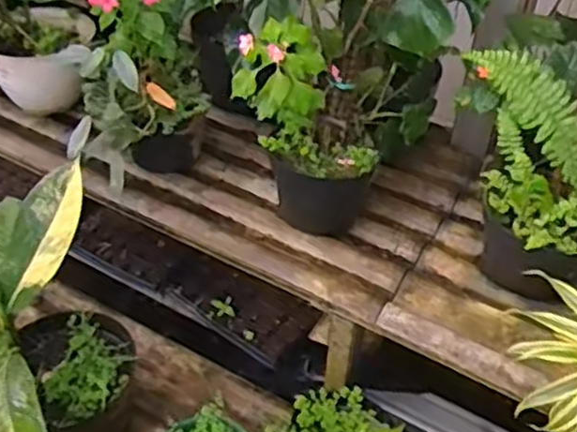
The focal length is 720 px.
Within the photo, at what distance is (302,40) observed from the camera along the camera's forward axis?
998 millimetres

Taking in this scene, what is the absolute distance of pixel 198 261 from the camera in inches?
55.02

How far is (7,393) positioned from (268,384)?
483mm

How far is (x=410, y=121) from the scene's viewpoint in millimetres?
1128

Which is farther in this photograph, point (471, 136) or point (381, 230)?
point (471, 136)

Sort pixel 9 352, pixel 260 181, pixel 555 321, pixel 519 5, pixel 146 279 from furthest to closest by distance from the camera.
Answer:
pixel 146 279, pixel 260 181, pixel 519 5, pixel 9 352, pixel 555 321

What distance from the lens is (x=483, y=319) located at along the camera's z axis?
1027 millimetres

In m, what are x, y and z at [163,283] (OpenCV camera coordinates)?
(-0.244, 0.132, 1.413)

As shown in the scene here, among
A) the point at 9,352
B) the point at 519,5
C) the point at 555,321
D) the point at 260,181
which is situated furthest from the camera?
the point at 260,181

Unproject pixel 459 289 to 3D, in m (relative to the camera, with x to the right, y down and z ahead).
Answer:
(0.262, 0.111, 1.100)

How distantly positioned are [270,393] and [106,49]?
0.655 metres

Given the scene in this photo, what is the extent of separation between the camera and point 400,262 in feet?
3.706

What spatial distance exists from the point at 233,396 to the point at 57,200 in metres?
0.475

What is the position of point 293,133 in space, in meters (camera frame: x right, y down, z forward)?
(0.008, -0.130, 1.115)

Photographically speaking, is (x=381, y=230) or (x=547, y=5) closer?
(x=381, y=230)

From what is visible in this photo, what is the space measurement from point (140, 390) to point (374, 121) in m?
0.624

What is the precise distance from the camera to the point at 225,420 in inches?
42.91

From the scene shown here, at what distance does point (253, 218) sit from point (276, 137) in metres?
0.143

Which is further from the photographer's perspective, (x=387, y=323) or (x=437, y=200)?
(x=437, y=200)

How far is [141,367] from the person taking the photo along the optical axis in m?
1.279

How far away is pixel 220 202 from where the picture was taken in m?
1.209

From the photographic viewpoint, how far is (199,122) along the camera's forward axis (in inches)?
47.11

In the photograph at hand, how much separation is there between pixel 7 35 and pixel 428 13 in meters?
0.778
